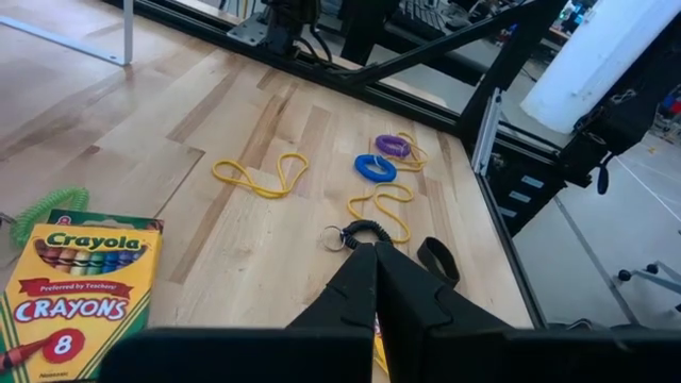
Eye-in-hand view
Ignoring sideways offset, the green coil @ (x=49, y=207) is ahead of the fingertips along the gripper's pointing direction by 13 centimetres.
Centering the tool tip on the green coil @ (x=49, y=207) calls for a sideways translation of 22 centimetres to the left.
The z-distance from the camera to the crayon box @ (x=80, y=287) is 20 centimetres.
Looking through the wrist camera, the vertical separation between the gripper's forward line and the crayon box @ (x=80, y=287) is 7 centimetres down.
The horizontal offset in the image from the tool tip to the crayon box @ (x=80, y=287) is 17 centimetres to the left.
